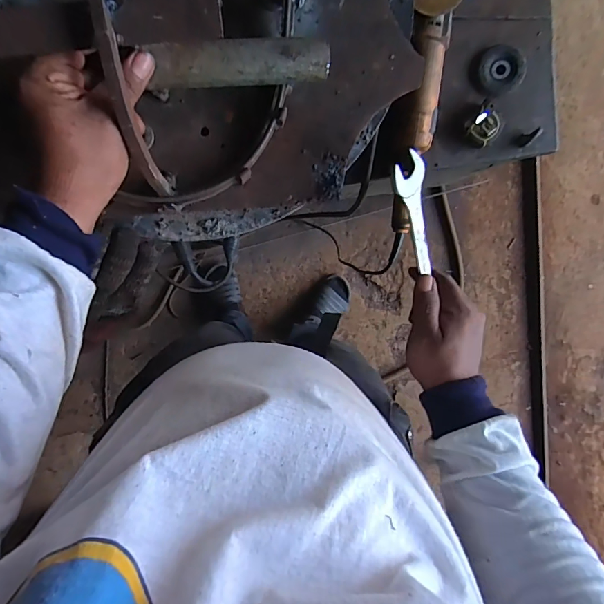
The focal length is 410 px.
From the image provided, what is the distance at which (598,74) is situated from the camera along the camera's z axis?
1217 millimetres

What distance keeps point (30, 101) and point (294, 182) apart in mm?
205

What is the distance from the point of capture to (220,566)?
165mm

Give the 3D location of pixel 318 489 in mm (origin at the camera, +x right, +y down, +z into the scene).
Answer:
(9, 100, 217)

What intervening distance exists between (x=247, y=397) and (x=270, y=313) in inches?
39.21

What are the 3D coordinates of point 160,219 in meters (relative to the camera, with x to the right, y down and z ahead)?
(-0.136, -0.079, 0.391)

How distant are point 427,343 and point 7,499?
1.072ft

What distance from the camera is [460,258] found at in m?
1.218

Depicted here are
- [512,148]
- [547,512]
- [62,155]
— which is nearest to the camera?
[62,155]

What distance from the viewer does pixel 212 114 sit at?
0.367 m

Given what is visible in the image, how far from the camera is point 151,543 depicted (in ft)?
0.554

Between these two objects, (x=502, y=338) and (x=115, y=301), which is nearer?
(x=115, y=301)

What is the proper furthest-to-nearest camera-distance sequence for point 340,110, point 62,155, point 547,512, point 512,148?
1. point 512,148
2. point 340,110
3. point 547,512
4. point 62,155

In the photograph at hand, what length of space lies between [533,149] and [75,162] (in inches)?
27.69

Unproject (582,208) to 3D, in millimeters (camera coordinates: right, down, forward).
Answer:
(851, -284, 1230)

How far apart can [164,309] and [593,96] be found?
1431mm

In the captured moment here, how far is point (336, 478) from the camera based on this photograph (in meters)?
0.223

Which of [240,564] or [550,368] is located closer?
[240,564]

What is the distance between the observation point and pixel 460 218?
3.981ft

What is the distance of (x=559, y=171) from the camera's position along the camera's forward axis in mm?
1231

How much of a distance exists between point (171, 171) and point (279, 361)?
0.664 ft

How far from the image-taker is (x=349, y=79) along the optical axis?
37.1cm

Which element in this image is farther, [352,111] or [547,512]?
[352,111]
